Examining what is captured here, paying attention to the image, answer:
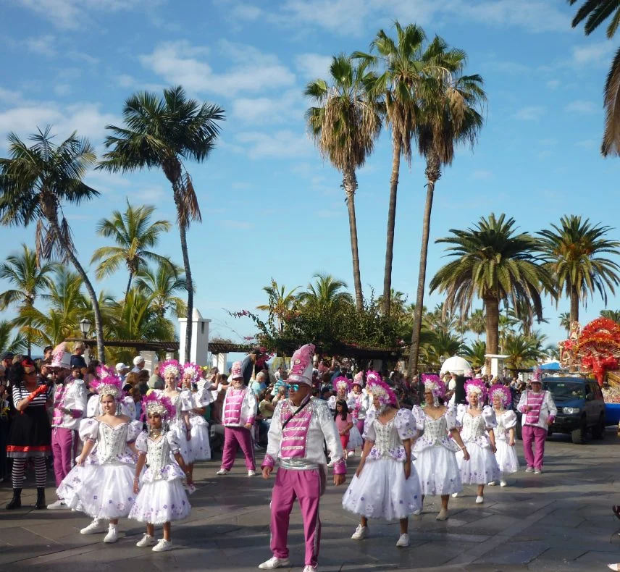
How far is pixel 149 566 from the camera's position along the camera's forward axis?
22.5 feet

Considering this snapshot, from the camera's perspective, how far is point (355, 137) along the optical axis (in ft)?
99.3

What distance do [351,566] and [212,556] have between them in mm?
1381

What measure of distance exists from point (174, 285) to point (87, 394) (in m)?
30.2

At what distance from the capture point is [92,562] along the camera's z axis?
6.91 m

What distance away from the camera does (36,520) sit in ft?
28.7

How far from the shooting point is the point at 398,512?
7.70m

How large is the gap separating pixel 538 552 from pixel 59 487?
17.1ft

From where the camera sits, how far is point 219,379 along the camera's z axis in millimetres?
15852

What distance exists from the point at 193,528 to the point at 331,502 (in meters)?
2.51

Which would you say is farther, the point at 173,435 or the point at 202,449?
the point at 202,449

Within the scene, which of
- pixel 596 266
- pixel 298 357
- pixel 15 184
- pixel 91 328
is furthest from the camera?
pixel 596 266

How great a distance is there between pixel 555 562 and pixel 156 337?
30301mm

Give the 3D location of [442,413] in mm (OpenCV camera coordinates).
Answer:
(1791, 1723, 9898)

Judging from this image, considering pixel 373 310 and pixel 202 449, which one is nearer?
pixel 202 449

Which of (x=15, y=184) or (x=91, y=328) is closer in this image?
(x=15, y=184)

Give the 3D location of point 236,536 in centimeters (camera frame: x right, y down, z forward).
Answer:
(-83, 281, 825)

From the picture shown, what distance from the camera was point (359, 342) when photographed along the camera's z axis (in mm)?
26703

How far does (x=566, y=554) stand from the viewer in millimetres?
7613

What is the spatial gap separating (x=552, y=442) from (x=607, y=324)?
13.1m

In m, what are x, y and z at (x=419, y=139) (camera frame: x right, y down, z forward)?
(4.52, -6.05, 30.28)

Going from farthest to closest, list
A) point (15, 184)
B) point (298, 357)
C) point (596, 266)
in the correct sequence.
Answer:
point (596, 266) → point (15, 184) → point (298, 357)

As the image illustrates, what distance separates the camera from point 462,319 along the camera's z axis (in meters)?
34.5
